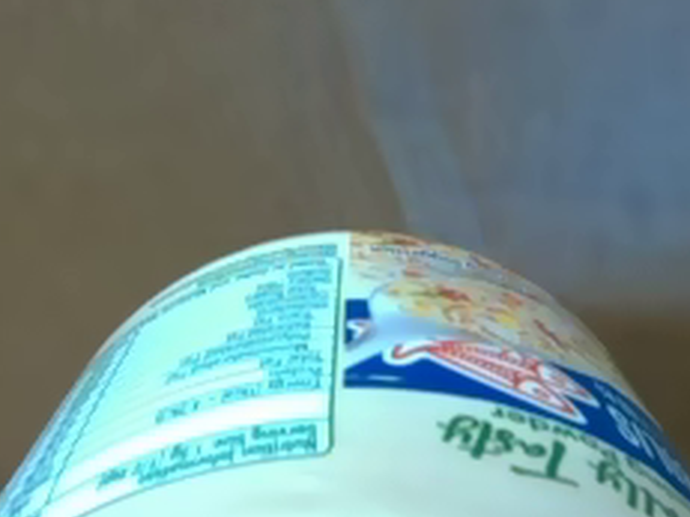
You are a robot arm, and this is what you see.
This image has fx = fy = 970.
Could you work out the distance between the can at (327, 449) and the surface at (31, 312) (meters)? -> 0.235
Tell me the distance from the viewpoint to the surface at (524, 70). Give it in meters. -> 0.164
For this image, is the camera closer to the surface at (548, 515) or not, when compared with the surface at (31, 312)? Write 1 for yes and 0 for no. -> 1
